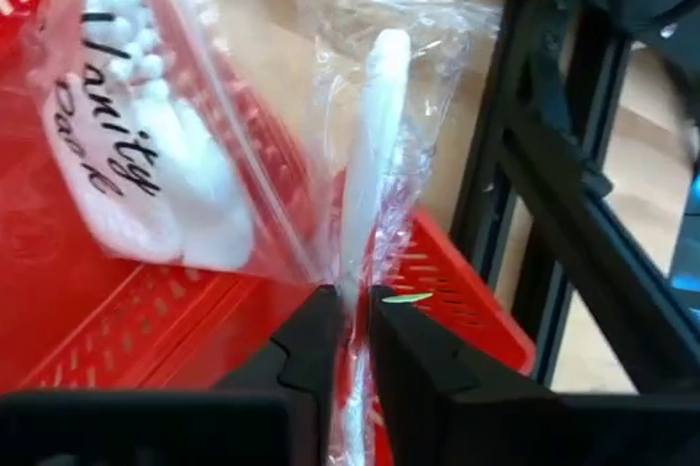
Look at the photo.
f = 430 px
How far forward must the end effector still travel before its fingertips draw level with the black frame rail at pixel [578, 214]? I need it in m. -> I'd say 0.06 m.
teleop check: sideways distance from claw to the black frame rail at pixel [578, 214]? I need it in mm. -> 88 mm to the right.
